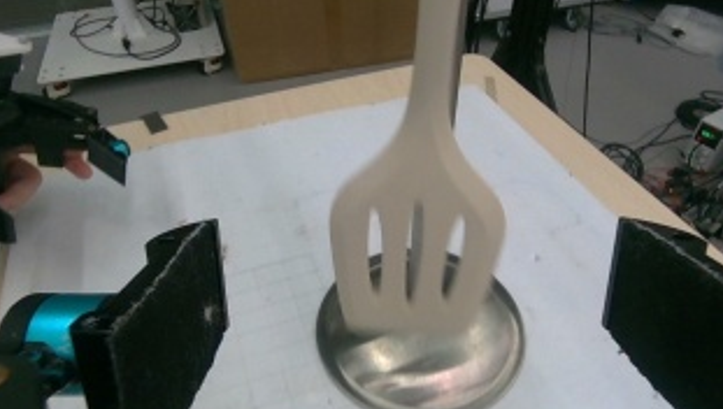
Input: What's the camera depth reading for the spot at pixel (677,124), in m? Round it.
Output: 1.8
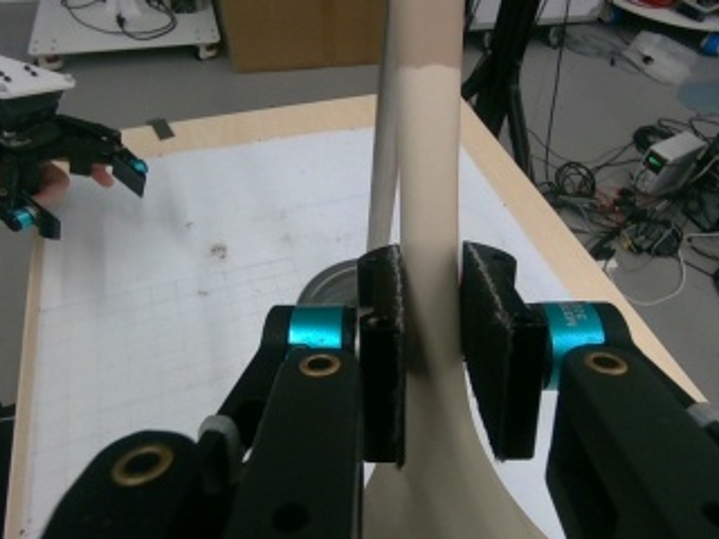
Input: What's the camera depth reading for the spot at pixel (679,302), in m? Round it.
Output: 1.4
